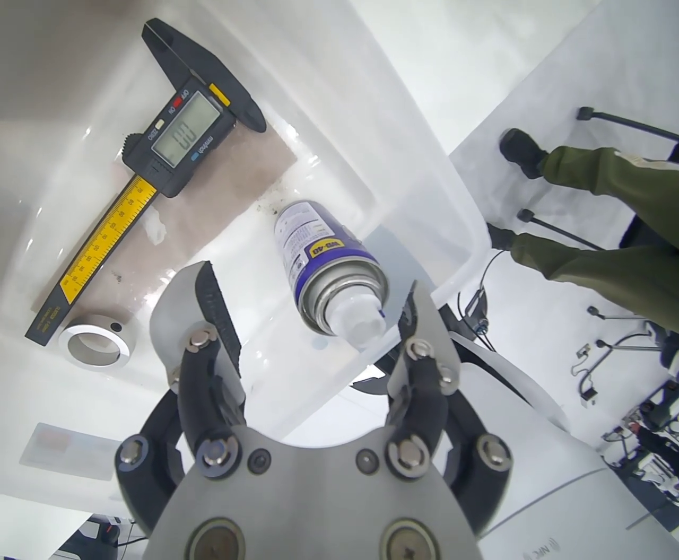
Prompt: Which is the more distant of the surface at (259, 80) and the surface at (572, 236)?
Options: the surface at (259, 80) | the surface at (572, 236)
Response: the surface at (572, 236)

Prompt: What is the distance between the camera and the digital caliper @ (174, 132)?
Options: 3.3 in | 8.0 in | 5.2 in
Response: 5.2 in

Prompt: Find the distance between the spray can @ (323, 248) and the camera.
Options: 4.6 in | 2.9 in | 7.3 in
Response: 4.6 in

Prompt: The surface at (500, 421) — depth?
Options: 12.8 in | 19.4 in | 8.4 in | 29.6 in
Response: 12.8 in

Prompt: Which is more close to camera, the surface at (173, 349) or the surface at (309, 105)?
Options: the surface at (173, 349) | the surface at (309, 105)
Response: the surface at (173, 349)

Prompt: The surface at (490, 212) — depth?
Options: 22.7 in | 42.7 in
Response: 42.7 in

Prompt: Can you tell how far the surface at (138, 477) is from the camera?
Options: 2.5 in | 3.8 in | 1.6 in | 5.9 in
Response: 2.5 in

